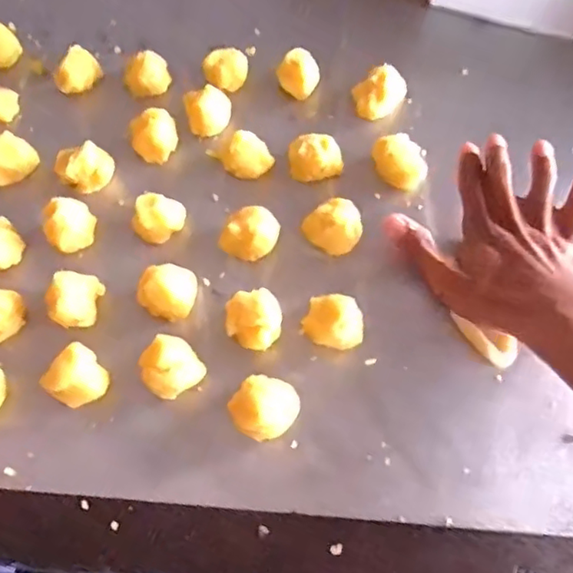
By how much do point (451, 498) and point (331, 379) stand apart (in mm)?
93

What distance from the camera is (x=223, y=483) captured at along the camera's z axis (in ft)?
1.061

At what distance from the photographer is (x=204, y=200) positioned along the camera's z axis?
419 millimetres

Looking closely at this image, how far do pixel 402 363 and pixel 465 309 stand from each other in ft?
0.165

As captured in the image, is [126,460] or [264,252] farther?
[264,252]

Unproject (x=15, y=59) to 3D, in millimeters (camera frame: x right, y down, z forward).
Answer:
(-213, -179, 474)

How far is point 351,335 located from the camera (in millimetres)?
360

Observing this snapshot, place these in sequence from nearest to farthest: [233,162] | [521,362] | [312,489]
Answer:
[312,489] < [521,362] < [233,162]

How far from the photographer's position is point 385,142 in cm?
41.2

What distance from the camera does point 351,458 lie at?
337 millimetres

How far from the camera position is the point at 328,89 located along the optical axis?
1.545 feet

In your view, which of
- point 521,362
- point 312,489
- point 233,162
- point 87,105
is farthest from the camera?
point 87,105

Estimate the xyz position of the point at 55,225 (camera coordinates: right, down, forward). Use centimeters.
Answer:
(-14.7, -3.9, 38.2)

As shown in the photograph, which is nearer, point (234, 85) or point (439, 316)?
point (439, 316)

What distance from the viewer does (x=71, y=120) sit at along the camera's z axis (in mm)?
459

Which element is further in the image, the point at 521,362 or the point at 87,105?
the point at 87,105

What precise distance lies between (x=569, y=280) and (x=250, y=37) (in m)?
0.317

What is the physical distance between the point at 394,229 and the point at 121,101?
0.245m

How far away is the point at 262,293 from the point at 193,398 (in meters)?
0.073

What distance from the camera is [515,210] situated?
0.383 meters

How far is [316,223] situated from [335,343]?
86mm

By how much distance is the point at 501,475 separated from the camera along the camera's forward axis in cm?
33.3

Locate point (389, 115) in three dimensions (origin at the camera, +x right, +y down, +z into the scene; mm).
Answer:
(77, -129, 453)
